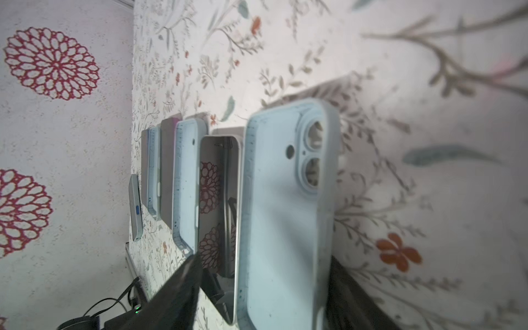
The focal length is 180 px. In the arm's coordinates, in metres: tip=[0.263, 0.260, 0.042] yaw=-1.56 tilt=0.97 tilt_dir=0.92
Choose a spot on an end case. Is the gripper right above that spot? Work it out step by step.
End case: at (285, 213)
Where the gripper would land: (288, 253)
Error right in the picture ≈ -0.003 m
Error up in the picture ≈ 0.021 m
Picture right, in the arm's axes = (cos(yaw), sin(yaw)) = (cos(-1.56), sin(-1.56)) = (0.011, -1.000)
Picture up, in the arm's axes = (-sin(yaw), cos(yaw)) = (1.000, 0.011)
Move = error right * picture right + error up * picture up = -0.003 * (0.011, -1.000) + 0.021 * (1.000, 0.011) = (0.021, 0.003) m
Goal = tip + move = (0.263, 0.260) + (0.021, 0.003) = (0.284, 0.263) m
Distance to move = sqrt(0.021^2 + 0.003^2) = 0.021 m
Lined up (within 0.02 m)? 0.021 >= 0.02, so no
